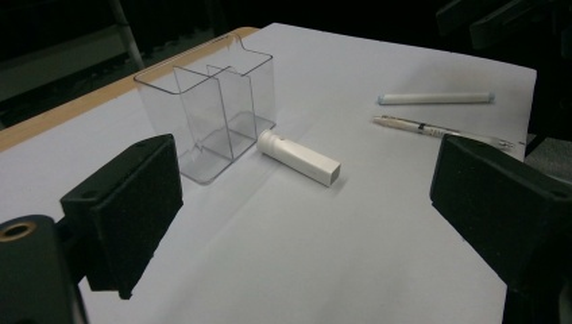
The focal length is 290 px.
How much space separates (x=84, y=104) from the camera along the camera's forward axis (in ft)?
1.50

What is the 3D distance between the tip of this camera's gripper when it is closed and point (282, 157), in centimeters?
19.0

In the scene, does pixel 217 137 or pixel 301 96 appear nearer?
pixel 217 137

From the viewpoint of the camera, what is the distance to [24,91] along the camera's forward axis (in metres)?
1.39

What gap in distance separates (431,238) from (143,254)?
22.4 centimetres

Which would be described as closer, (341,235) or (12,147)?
(341,235)

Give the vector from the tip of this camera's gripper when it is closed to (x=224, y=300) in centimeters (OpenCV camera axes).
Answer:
(-4.8, 10.1, 9.7)

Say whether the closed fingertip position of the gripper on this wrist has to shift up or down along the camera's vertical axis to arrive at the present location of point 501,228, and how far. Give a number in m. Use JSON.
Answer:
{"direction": "down", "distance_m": 0.021}

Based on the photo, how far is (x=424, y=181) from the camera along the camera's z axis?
0.28 m

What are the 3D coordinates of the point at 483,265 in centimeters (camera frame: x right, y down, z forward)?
(14.6, 7.6, 21.5)

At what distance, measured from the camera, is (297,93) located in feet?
1.38

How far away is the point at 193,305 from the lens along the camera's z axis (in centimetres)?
20.3

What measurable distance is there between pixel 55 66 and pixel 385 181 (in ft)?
5.82

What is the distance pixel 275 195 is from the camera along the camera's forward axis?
278 millimetres

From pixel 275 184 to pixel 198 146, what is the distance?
0.266 feet

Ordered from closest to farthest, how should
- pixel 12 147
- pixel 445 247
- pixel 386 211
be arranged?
pixel 445 247, pixel 386 211, pixel 12 147

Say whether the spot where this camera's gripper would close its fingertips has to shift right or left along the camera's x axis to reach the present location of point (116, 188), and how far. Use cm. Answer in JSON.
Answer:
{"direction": "left", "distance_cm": 4.3}

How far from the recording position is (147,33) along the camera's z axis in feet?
6.97

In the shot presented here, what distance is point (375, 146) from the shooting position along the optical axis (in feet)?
1.07

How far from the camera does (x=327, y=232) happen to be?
0.799 ft

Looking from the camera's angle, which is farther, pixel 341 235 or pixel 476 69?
pixel 476 69

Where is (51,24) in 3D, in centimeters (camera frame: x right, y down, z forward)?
(-111.7, -65.5, 138.8)

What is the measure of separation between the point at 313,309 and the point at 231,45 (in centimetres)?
27.6

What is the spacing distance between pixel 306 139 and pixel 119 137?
231 millimetres

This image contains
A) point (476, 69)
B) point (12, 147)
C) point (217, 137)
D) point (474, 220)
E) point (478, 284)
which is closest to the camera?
point (474, 220)

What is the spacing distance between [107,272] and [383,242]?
0.688ft

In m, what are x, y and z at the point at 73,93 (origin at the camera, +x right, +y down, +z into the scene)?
(-1.272, -0.409, 1.739)
